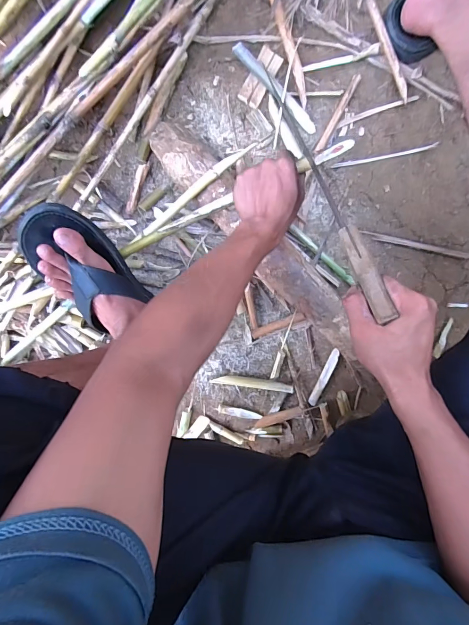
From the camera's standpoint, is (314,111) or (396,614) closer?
(396,614)

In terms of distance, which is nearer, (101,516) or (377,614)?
(101,516)

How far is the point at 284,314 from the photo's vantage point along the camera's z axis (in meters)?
0.592

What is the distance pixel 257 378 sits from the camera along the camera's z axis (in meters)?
0.615

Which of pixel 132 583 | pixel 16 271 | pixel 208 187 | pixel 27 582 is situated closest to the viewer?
pixel 27 582

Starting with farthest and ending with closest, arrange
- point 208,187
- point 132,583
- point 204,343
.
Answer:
point 208,187 > point 204,343 > point 132,583

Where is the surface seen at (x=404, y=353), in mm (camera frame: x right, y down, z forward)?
(158, 38, 328)

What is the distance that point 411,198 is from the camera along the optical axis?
553mm

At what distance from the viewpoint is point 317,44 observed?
1.721 ft

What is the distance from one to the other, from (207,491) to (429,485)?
20.4cm

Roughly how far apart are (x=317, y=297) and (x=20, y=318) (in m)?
0.489

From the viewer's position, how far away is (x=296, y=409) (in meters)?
0.621

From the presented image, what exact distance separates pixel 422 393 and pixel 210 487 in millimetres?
216

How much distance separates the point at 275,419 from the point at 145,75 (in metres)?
0.585

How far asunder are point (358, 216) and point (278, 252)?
15.5cm

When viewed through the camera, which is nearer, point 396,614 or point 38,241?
point 396,614

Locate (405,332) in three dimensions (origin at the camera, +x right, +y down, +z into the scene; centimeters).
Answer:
(15.7, 1.8, 32.3)

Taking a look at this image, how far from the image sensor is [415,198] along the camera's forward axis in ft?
1.814

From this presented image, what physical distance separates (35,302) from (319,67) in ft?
1.878

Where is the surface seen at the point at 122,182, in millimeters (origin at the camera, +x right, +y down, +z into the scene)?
(-179, -210, 567)

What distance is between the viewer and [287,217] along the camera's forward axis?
45.1cm

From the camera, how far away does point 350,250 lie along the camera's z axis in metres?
0.364

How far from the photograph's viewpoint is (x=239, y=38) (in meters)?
0.525
